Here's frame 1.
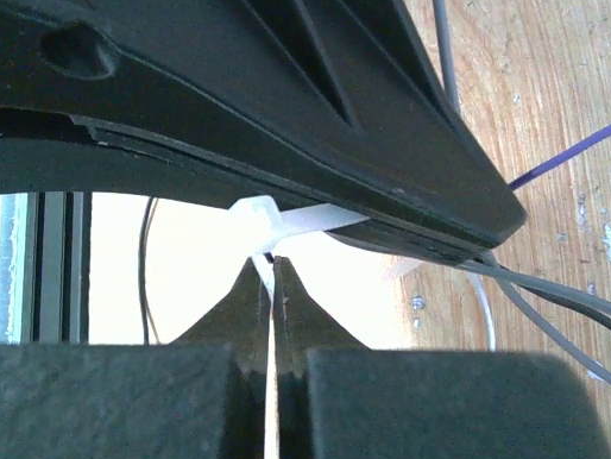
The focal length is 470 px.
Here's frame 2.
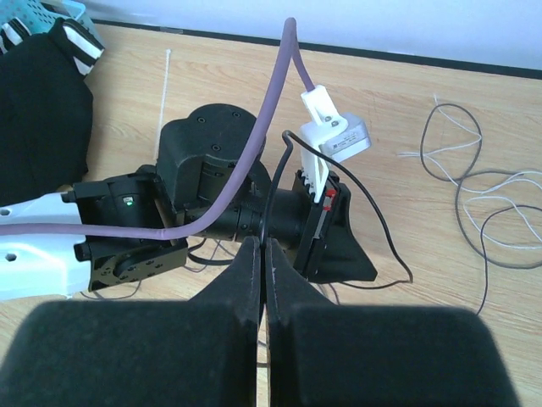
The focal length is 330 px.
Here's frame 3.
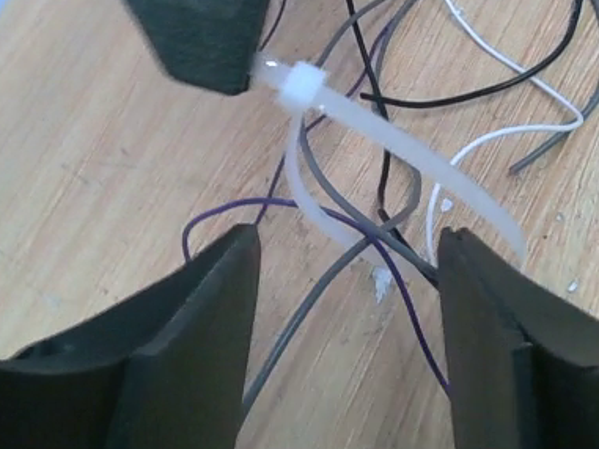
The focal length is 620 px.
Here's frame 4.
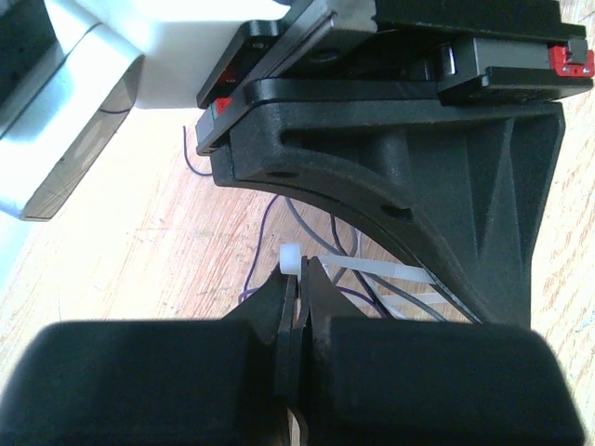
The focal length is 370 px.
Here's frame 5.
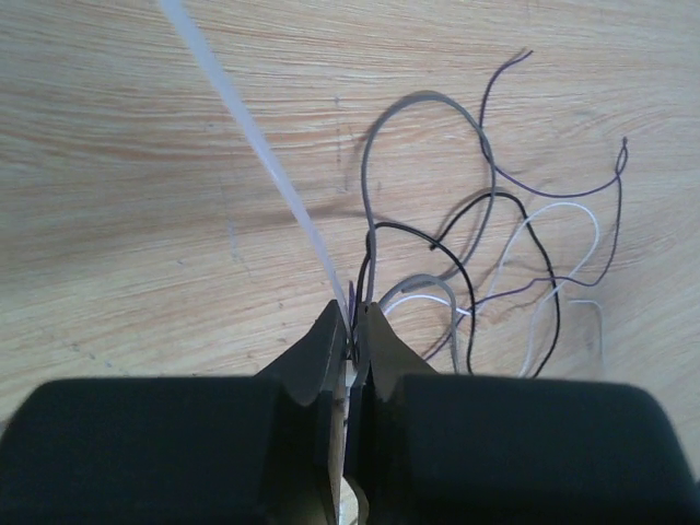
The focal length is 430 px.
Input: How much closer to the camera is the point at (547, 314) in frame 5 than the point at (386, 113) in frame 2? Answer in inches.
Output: 7.3 in.
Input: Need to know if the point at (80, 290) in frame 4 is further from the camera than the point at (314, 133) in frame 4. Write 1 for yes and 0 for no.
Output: 1
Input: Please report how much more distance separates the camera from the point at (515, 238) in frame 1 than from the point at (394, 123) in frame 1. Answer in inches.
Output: Around 2.8 in.
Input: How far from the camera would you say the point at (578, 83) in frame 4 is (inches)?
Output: Around 3.8 in.
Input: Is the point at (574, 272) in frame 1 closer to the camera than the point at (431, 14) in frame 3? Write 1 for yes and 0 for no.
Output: 1
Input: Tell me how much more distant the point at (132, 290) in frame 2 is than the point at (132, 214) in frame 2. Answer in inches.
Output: Around 8.4 in.
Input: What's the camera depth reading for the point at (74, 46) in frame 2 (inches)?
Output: Around 23.3 in.
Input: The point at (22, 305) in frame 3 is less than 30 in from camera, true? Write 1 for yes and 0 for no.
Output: 1
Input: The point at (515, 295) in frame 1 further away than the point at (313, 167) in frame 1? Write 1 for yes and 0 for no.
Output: 1
